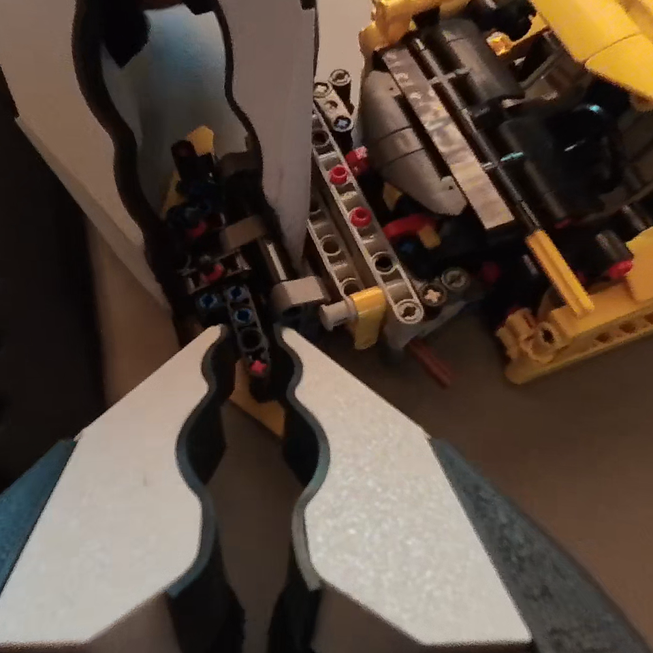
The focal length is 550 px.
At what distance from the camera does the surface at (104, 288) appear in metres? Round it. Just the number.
0.18
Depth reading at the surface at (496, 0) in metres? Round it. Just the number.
0.18
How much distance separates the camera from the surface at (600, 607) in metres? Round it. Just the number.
0.07
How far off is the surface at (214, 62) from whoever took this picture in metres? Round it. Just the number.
0.23
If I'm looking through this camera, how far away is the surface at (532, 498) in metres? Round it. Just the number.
0.16
